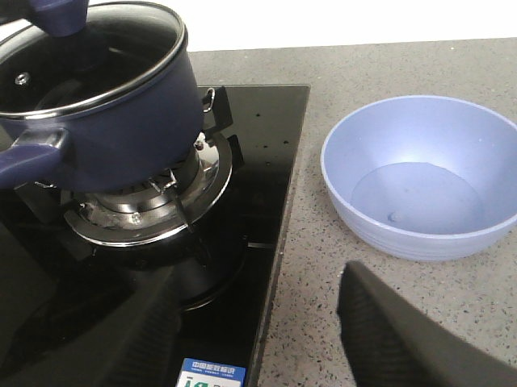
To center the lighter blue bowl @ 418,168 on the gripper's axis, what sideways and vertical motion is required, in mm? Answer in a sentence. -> It's 147 mm right and 43 mm down in the gripper's frame.
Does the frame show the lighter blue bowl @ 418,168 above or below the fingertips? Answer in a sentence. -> The lighter blue bowl @ 418,168 appears above the fingertips in the frame.
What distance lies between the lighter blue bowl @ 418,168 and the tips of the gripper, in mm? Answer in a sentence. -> From the fingertips, the distance to the lighter blue bowl @ 418,168 comes to 289 mm.
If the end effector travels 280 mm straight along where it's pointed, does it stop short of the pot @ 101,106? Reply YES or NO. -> NO
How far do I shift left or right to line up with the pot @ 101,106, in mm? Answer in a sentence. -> Measured sideways from the fingers, the position of the pot @ 101,106 is 105 mm left.
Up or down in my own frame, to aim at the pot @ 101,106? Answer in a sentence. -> From the wrist cam's viewpoint, getting the tool on the pot @ 101,106 means going up.
